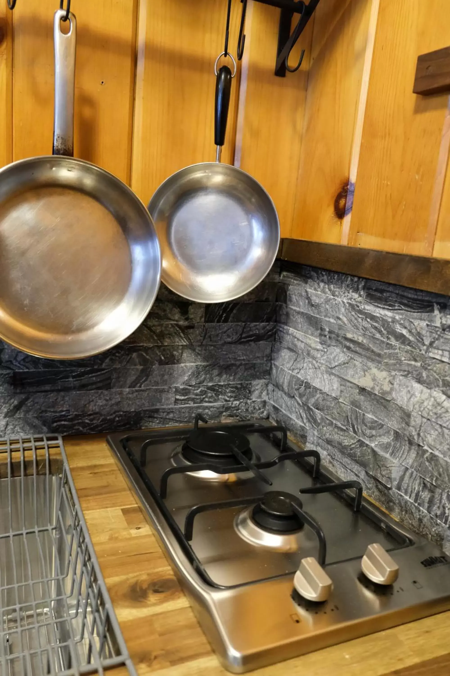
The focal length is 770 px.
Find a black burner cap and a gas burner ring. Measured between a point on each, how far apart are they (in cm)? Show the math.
Black burner cap: at (215, 447), depth ≈ 106.1 cm
Gas burner ring: at (211, 475), depth ≈ 103.1 cm
Gap in the image plane ≈ 3.4 cm
Depth gap = 106.1 − 103.1 = 3.0 cm
Straight-line distance = √(gap in the image plane² + depth gap²) = √(3.4² + 3.0²) = 4.5 cm
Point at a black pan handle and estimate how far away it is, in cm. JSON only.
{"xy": [222, 106], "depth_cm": 101.9}
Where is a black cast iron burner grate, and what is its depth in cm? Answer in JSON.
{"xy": [258, 476], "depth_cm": 97.6}
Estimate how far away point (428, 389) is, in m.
0.900
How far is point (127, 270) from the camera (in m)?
1.045
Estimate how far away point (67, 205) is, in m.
1.004
